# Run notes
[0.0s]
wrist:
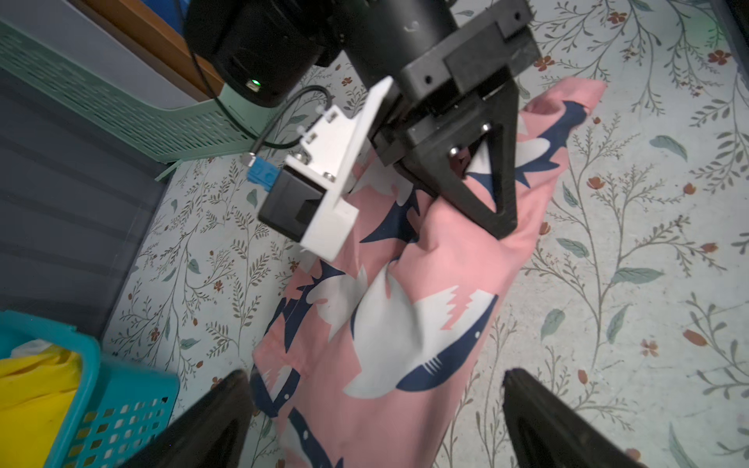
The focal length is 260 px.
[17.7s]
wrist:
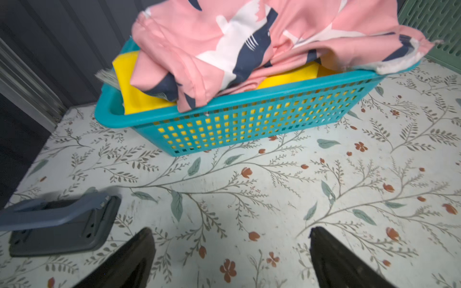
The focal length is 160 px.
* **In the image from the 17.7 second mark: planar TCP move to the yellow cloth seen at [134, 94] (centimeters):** left 10 / up 5
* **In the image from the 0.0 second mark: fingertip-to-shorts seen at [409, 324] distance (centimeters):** 7
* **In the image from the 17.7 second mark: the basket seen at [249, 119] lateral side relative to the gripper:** right
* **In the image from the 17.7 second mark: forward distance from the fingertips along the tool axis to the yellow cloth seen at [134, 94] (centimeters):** 11
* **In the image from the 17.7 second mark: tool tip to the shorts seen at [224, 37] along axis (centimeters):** 11
